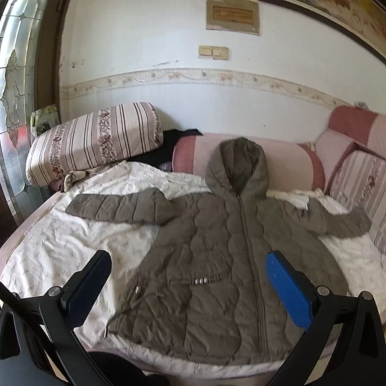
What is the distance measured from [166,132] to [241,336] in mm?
999

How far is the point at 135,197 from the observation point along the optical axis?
0.632m

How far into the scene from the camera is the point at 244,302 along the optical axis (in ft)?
0.976

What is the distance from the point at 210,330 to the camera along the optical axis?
248 millimetres

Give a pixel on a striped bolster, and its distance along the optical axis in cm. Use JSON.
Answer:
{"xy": [95, 139], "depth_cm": 73.9}

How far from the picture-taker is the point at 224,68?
87.2cm

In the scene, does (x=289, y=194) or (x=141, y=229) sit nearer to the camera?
(x=141, y=229)

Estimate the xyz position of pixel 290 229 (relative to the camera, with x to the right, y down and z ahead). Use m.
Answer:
(0.317, 0.115, 0.527)

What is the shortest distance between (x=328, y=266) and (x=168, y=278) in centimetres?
41.5

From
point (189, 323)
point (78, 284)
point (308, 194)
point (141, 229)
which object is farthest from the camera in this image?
point (308, 194)

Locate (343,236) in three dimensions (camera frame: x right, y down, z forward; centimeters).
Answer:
(57.3, 16.0, 50.2)

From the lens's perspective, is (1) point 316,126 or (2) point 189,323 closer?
(2) point 189,323

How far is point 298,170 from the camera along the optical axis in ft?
2.671

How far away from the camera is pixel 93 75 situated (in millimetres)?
905

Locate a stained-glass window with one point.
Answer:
(9, 119)

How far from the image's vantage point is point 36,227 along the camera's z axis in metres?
0.454

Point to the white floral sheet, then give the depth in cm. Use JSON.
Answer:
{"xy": [72, 244], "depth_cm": 43.0}

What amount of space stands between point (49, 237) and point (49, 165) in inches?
17.69

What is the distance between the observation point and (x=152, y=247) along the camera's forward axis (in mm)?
433

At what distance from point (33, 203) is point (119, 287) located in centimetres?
96.2

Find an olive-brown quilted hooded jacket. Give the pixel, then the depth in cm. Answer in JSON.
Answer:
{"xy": [220, 253], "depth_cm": 43.4}
